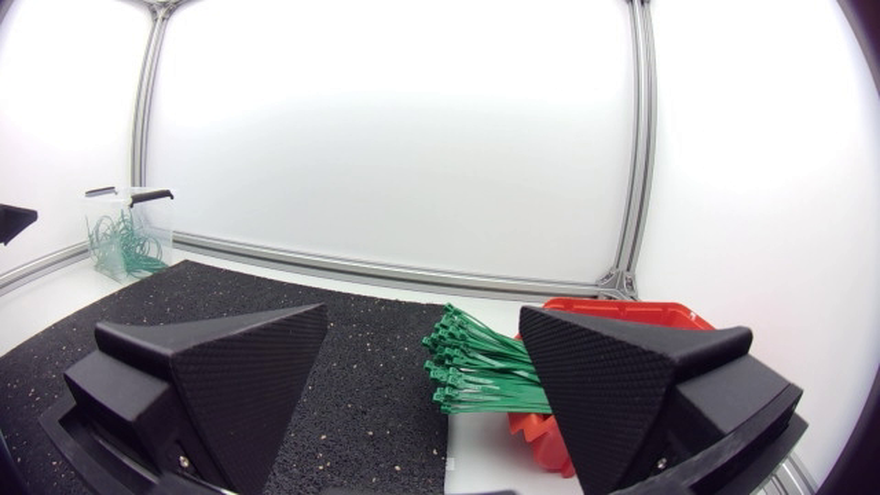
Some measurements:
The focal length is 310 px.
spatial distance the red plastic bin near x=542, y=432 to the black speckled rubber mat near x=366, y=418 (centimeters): 16.3
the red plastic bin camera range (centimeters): 18.3
